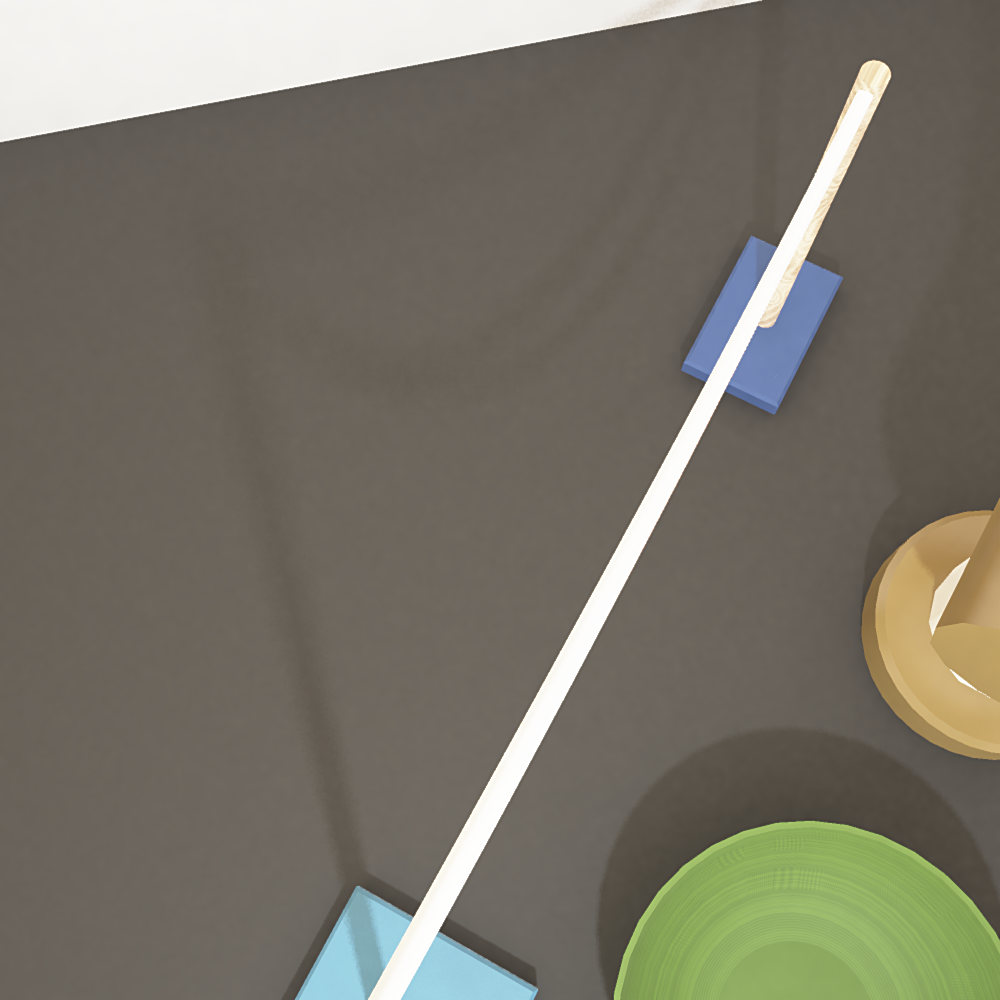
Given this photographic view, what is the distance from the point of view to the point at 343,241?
0.76 metres

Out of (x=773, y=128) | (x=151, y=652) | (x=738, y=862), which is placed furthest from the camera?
(x=773, y=128)

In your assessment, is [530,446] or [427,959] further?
[530,446]

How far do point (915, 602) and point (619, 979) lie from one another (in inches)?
9.91

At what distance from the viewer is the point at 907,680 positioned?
2.086ft

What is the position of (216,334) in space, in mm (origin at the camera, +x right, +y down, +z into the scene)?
(-174, -101, 738)

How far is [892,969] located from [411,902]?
0.820 ft

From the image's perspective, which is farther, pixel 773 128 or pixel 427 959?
pixel 773 128

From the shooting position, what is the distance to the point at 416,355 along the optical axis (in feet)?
2.40

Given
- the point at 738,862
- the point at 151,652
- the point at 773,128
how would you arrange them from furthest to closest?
the point at 773,128 → the point at 151,652 → the point at 738,862

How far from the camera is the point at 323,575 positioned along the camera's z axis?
69.1cm

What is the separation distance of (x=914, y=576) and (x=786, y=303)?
183 mm

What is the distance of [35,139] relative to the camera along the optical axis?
0.78m

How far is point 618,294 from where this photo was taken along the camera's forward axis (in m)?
0.74

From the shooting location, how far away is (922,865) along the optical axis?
58.7cm

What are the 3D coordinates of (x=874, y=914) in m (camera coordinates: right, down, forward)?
(0.192, 0.213, 0.619)

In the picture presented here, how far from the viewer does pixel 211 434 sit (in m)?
0.72

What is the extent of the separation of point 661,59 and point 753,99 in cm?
6.7

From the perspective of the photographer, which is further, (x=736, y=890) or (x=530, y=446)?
(x=530, y=446)

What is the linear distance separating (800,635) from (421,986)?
278 mm

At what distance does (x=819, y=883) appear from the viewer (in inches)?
24.47

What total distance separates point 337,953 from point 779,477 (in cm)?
36.0

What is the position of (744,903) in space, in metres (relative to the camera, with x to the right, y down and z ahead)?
(0.126, 0.209, 0.624)
